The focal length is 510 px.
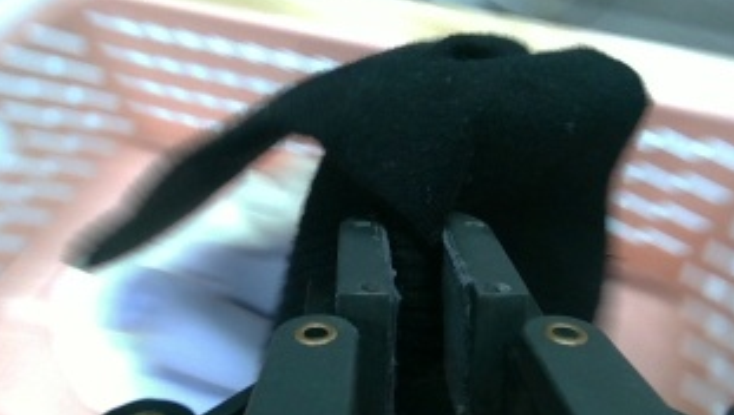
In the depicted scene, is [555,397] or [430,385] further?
[430,385]

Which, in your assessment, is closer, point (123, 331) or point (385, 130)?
point (385, 130)

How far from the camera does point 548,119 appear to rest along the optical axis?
4.06 inches

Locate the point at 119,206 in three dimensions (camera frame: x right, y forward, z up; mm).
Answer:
(-119, 246, 0)

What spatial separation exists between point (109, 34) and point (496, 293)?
0.714 feet

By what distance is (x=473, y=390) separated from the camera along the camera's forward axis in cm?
7.8

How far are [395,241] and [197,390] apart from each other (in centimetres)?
12.8

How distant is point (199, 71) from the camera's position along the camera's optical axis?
0.730 ft

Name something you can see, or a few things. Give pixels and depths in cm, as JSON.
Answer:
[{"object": "dark fabric", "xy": [482, 133], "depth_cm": 10.2}]

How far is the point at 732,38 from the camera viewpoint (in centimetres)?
149.9

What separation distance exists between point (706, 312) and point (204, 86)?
22.1 centimetres

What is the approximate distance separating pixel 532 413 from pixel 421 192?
0.046m

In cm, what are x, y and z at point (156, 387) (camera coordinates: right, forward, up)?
(-7.9, 19.0, -6.8)

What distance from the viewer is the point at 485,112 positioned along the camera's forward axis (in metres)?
0.101

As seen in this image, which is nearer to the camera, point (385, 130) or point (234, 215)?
point (385, 130)

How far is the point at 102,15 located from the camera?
0.718ft

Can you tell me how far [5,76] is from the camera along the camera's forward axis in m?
0.199

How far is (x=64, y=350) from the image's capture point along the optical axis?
0.202 m
